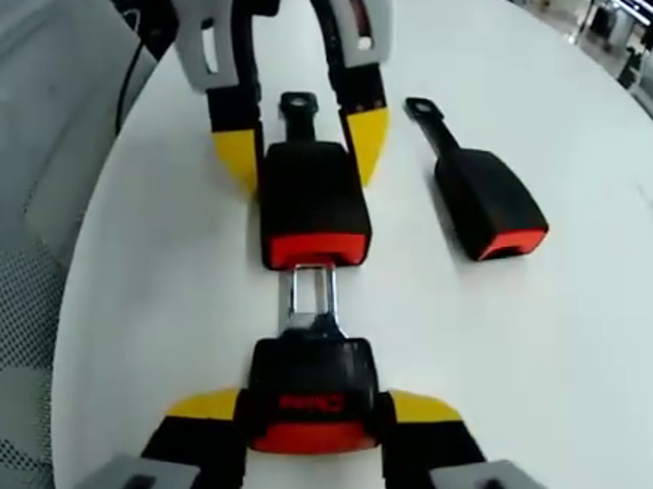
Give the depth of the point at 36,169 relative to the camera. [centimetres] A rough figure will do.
15cm.
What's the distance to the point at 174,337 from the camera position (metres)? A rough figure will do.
0.13m.
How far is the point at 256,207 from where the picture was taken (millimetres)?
174mm.
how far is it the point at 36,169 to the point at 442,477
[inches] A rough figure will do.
11in.
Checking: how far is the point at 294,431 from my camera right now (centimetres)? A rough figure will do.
10cm.
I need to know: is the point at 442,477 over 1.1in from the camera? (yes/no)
Yes.
